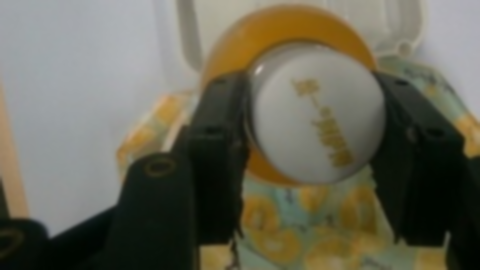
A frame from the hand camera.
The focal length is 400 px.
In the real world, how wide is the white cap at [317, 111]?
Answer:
approximately 31 mm
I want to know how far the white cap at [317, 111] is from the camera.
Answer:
approximately 90 mm
